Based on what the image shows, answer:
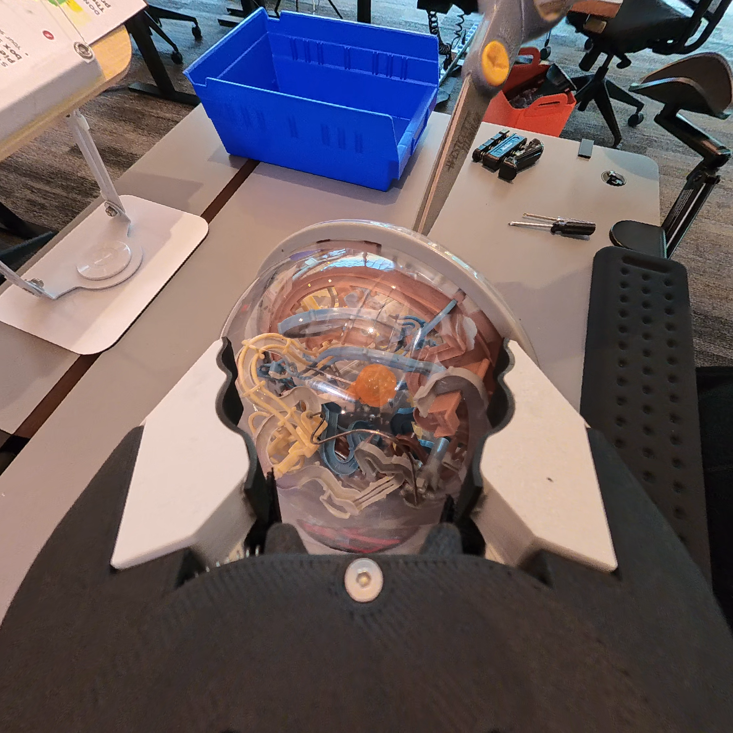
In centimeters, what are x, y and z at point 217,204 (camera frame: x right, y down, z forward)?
(-21.1, -23.0, 43.7)

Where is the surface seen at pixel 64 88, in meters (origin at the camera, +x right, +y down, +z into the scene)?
(-0.251, -0.231, 0.256)

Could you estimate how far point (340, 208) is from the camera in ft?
1.427

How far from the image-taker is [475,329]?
13.7cm

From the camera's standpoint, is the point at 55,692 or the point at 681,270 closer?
the point at 55,692

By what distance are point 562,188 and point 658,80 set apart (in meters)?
0.149

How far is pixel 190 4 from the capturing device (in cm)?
248.4

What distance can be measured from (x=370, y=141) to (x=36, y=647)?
0.473 metres

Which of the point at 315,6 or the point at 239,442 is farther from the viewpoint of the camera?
the point at 315,6

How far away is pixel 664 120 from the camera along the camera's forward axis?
17.16 inches

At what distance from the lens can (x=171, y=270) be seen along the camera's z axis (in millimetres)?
383

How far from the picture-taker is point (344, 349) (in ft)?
0.451

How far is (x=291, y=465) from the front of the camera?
0.148m

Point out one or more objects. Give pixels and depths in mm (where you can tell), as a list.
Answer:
- blue bin (317, 103): 364 mm
- clear maze ball (357, 396)

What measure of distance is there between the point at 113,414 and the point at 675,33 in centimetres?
242.1

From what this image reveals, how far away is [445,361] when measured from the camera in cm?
13.9

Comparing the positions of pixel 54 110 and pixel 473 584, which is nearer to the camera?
pixel 473 584

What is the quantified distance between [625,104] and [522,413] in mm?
2908
